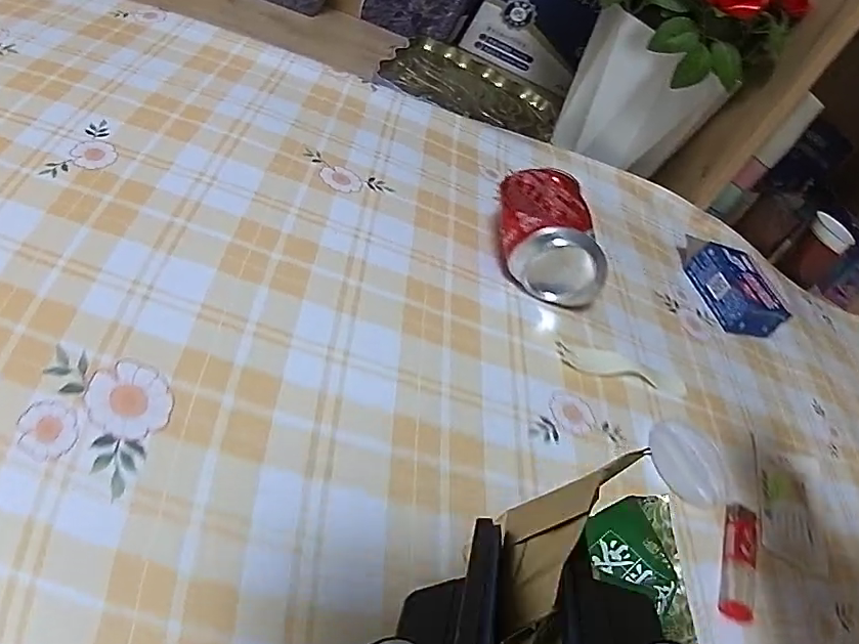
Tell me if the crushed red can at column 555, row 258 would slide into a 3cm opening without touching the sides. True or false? False.
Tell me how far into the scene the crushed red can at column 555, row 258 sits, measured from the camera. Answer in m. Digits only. 0.392
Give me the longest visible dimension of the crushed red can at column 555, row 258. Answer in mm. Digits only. 100
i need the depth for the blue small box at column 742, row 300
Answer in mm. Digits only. 542
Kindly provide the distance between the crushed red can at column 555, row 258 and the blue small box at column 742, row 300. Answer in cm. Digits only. 23.2
